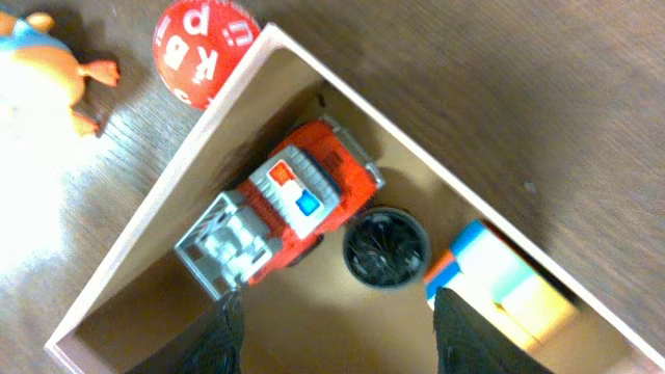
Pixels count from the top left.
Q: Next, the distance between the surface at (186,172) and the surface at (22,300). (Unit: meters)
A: approx. 0.280 m
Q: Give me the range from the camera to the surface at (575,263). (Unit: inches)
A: approx. 8.2 in
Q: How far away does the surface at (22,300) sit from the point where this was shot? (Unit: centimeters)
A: approx. 29.9 cm
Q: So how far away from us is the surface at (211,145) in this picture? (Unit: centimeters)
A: approx. 15.1 cm
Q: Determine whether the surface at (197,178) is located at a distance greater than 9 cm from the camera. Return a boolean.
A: true
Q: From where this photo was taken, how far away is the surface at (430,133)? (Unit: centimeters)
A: approx. 21.4 cm
